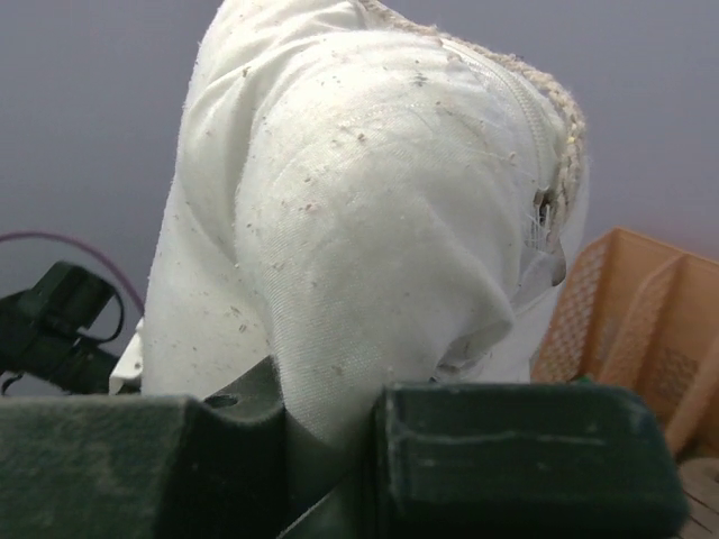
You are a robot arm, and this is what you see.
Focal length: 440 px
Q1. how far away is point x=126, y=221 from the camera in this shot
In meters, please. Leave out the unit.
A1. 0.724

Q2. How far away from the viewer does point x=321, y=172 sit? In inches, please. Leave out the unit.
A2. 3.0

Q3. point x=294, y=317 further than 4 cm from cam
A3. yes

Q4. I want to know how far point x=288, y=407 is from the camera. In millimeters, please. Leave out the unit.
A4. 72

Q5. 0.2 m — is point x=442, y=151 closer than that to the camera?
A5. yes

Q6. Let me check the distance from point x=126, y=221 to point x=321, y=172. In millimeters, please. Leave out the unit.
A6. 759

